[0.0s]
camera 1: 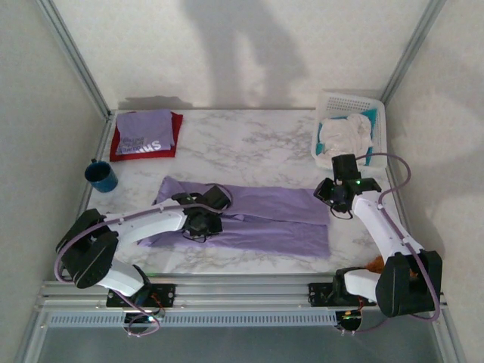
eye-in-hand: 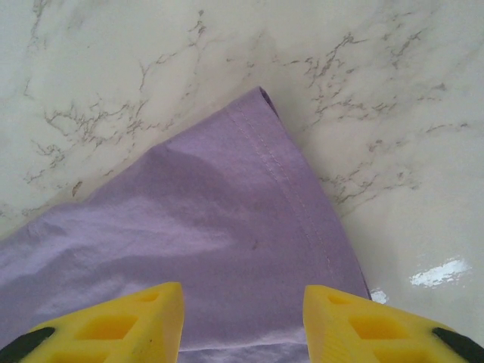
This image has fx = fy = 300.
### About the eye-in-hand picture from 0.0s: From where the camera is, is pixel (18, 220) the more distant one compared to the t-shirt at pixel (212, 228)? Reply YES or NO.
YES.

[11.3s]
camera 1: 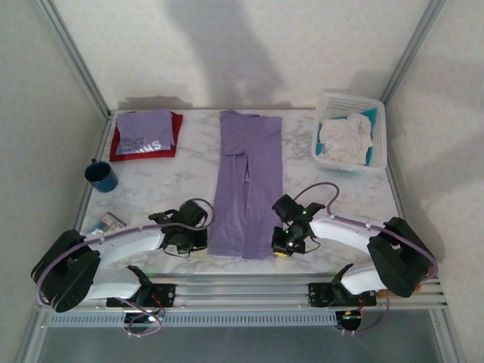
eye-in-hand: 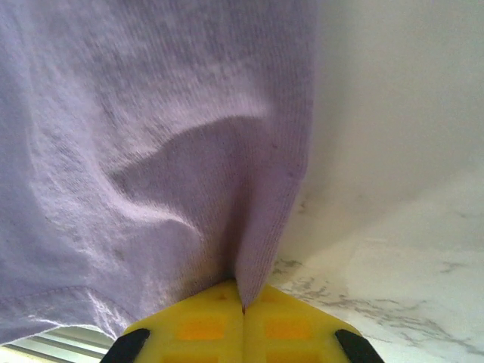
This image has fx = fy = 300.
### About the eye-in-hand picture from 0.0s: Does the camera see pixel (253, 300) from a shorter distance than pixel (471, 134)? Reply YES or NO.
NO.

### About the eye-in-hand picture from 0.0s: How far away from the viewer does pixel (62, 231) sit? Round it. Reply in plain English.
The range from the camera to pixel (62, 231) is 0.22 m.

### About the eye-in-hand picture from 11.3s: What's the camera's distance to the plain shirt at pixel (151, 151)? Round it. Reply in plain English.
Measured from the camera, the plain shirt at pixel (151, 151) is 0.08 m away.

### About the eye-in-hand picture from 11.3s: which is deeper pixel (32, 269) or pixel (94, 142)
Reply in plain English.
For pixel (32, 269) versus pixel (94, 142), the deeper object is pixel (32, 269).

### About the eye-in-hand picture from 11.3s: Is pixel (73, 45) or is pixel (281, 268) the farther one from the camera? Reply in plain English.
Between pixel (73, 45) and pixel (281, 268), the more distant from the lens is pixel (281, 268).

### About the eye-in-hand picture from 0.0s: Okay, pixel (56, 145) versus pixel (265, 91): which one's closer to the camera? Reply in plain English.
Looking at pixel (56, 145) and pixel (265, 91), what sits nearer the lens is pixel (265, 91).

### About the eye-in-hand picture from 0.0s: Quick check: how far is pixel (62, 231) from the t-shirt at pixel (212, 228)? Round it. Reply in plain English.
The estimated distance from the t-shirt at pixel (212, 228) to pixel (62, 231) is 0.11 m.

